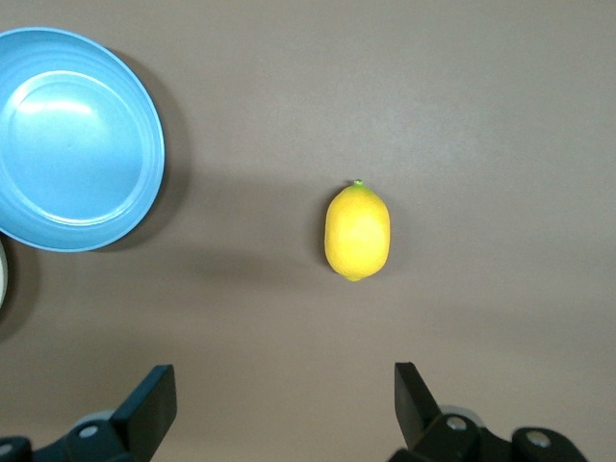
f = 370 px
In the real world, how wide is the lemon, in centimetres? No need to be exact.
Answer: 6
what length is the lemon
Report lengths in centimetres. No need to be exact.
Answer: 9
the depth at the blue plate seen at (82, 144), in centimetres? No need to be exact.
Answer: 35
